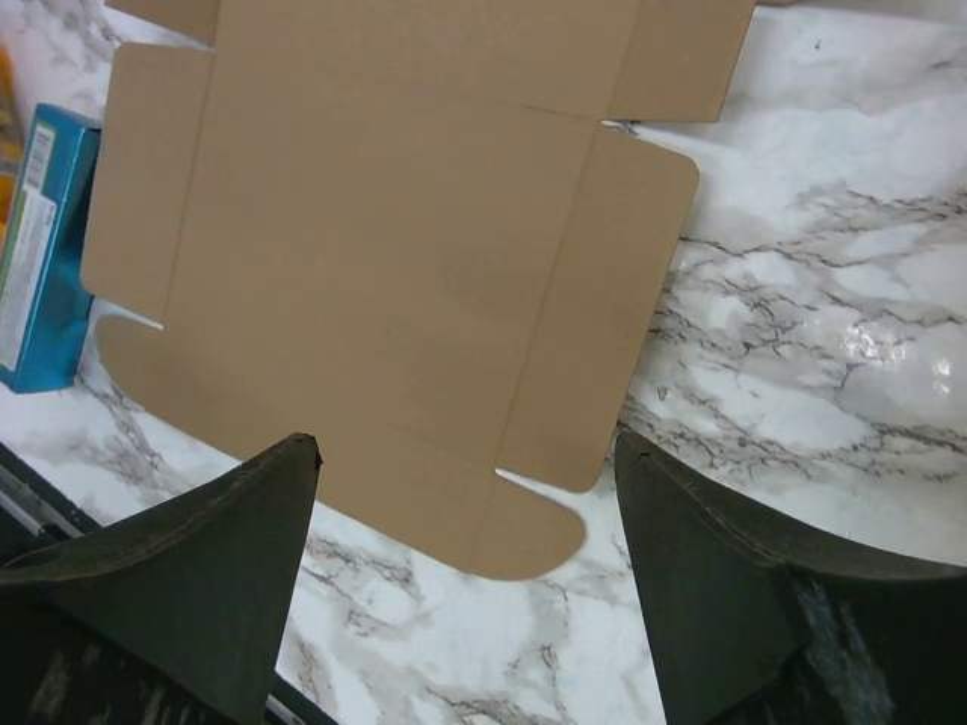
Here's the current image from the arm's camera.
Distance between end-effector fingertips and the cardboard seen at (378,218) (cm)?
21.5 cm

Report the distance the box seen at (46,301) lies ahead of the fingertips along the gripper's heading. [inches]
8.1 in

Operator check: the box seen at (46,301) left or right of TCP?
left

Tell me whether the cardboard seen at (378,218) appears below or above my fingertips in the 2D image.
above

